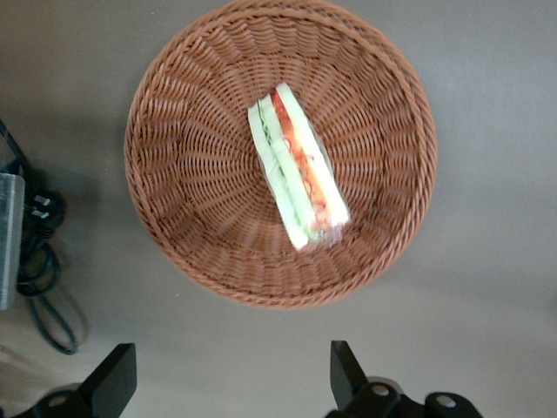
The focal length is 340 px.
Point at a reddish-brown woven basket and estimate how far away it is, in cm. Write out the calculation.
Pixel: (183, 104)
Opposite edges: (124, 154), (436, 154)
Apparent span = 436 - 124 = 312 px
Real span ≈ 28.8 cm
Depth = focal length * real span / apparent span = 340 * 28.8 / 312 = 31.4 cm
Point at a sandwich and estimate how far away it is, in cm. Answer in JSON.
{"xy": [298, 168], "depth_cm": 27.5}
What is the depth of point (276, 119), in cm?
29.7
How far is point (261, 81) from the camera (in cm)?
33.3
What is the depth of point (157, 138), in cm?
33.6
